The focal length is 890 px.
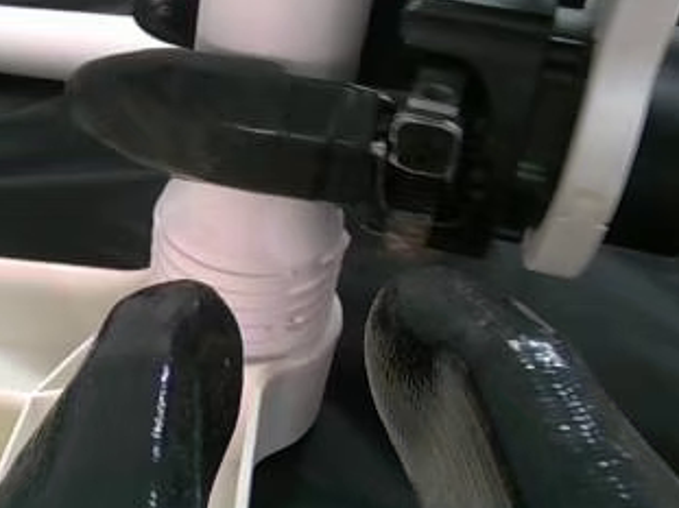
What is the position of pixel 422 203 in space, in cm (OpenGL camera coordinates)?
(1.5, 0.9, -17.0)

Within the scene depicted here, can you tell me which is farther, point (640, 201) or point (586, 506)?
point (640, 201)

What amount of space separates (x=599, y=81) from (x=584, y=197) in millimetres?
22

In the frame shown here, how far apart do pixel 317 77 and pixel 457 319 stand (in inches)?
4.24

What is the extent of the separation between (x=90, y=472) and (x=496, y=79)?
124 millimetres

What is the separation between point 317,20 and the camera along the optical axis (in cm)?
17.7

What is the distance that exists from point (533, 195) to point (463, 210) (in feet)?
0.044

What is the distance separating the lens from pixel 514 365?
74mm

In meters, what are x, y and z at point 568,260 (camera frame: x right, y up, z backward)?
(0.044, -0.001, -0.180)

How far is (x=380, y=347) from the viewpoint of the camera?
0.102m

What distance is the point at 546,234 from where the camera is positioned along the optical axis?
17.7cm

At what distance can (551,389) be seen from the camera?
71 millimetres

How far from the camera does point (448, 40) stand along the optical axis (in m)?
0.166

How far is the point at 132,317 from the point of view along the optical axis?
86mm

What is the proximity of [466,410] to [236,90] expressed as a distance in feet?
0.358

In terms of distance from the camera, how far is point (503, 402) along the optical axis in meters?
0.071

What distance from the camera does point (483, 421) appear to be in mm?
70

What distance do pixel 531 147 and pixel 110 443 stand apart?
0.403ft

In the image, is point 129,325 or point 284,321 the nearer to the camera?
point 129,325

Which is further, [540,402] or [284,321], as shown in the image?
[284,321]

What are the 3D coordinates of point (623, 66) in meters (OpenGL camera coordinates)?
(0.048, 0.032, -0.159)
